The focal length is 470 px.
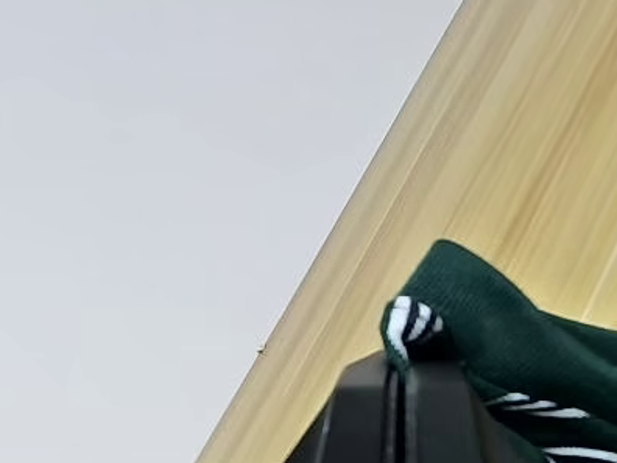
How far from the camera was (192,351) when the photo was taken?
32.43 inches

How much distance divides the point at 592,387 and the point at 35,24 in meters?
0.891

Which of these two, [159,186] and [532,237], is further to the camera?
[159,186]

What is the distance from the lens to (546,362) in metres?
0.086

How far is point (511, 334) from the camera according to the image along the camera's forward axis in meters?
0.089

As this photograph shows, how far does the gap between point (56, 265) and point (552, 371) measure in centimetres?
80.4

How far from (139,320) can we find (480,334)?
2.571 ft

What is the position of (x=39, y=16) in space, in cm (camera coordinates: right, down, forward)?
(-37.2, -29.6, 80.1)

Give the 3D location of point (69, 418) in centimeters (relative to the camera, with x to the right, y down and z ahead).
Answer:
(-36.6, 29.1, 76.1)

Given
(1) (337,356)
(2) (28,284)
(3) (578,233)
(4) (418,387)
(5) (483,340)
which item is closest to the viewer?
(4) (418,387)

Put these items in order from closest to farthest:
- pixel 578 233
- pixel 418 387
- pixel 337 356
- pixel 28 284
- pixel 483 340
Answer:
pixel 418 387
pixel 483 340
pixel 578 233
pixel 337 356
pixel 28 284

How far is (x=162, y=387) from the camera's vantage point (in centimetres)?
80.5

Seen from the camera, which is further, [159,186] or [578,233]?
[159,186]

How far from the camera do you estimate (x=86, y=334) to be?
77.7 centimetres

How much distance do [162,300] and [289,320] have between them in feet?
0.671

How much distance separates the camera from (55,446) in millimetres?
752

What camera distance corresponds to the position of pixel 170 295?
2.685 ft

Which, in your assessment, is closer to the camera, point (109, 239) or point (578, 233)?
point (578, 233)

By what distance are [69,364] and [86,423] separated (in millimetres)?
98

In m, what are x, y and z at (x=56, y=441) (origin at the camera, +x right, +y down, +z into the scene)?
(-0.383, 0.324, 0.753)

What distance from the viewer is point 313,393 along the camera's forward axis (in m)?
0.546

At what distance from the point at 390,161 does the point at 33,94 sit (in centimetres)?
52.8

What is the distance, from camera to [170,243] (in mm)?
823
